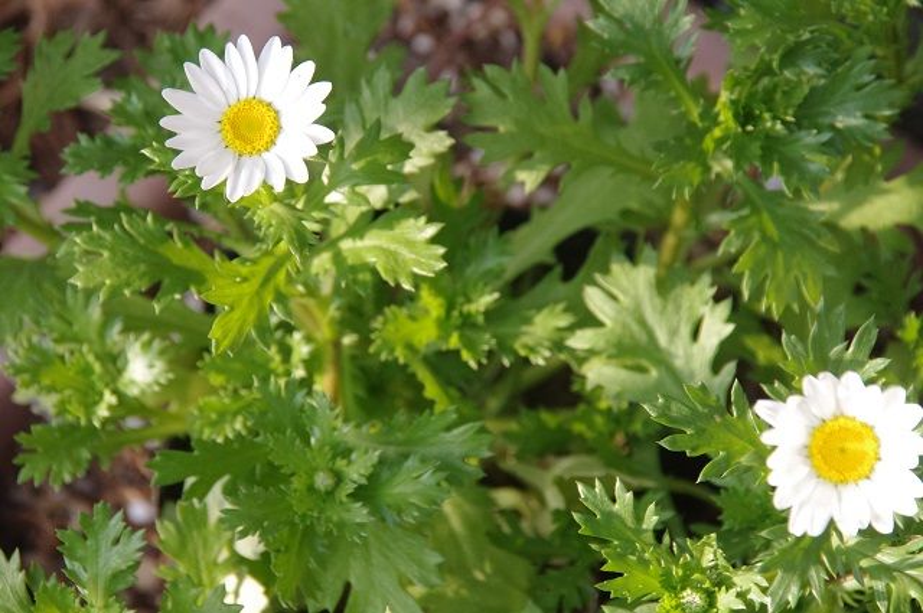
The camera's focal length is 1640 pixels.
**Question:** the depth at the green stem at (323,338)? Measure in inches. A rough figure will do. Number only.
**Answer:** 14

**Question:** Tell me the distance from the viewpoint to the white petal at (273,68). Measure in inches. A rough figure will do. Number only.
**Answer:** 11

**Question:** how far away is the white daisy flower at (247,118) from the camera in this shot
Measure in inches. A rough figure will do. Number only.
**Answer:** 11

**Question:** How far from the camera would you say the yellow disc floret at (844,450) is? Measure in inches. A rough figure will do. Number only.
**Answer:** 11

**Question:** Find which of the spot at (806,62) and the spot at (168,509) lies farther from the camera.
**Answer:** spot at (168,509)

**Question:** What depth would a depth sensor at the camera report for the green leaf at (541,127)? Measure in inches. A rough figure will do. Number only.
**Answer:** 14

